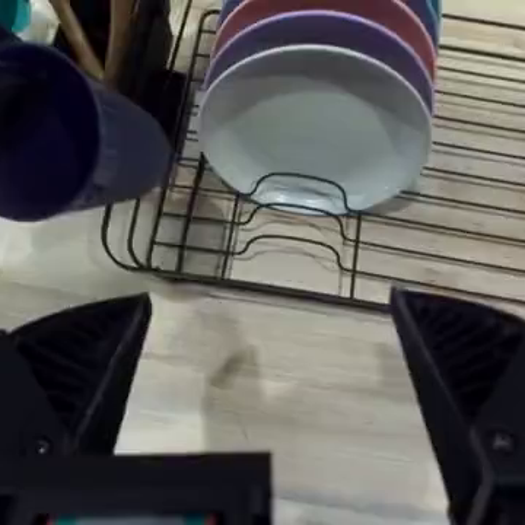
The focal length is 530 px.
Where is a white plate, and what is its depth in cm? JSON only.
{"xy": [312, 114], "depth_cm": 39.9}
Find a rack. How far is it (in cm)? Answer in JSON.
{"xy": [500, 238], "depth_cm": 47.9}
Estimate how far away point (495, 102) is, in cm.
51.9
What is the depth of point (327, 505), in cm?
41.7
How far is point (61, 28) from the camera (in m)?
0.382
